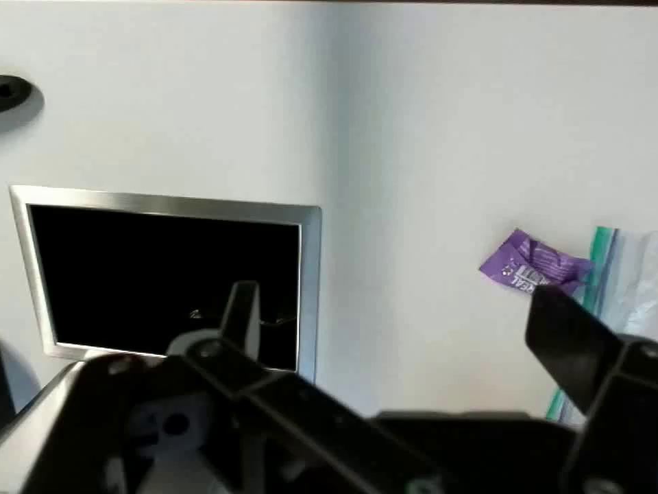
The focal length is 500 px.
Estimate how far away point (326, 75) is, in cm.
37.6
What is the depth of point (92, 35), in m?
0.395
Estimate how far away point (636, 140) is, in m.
0.354
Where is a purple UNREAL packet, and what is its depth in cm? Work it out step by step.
Position in the image: (527, 265)
Edge pixels: (497, 250), (578, 287)
Size in pixels = √((578 - 497)² + (287 - 250)²) = 89 px
Physical size ≈ 6.8 cm
Depth = focal length · physical size / size in pixels = 500 · 6.8 / 89 = 38.2 cm
